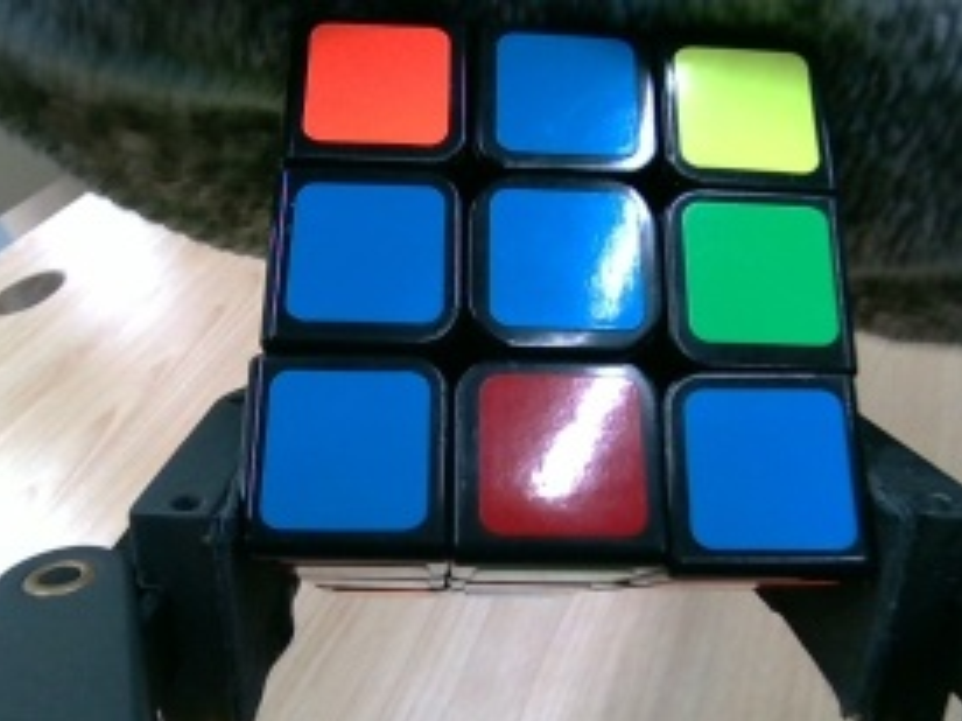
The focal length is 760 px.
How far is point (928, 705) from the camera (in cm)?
7.7
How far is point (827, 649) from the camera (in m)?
0.085
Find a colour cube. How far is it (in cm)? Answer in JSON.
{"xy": [554, 393], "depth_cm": 7.8}
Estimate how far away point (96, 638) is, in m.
0.063
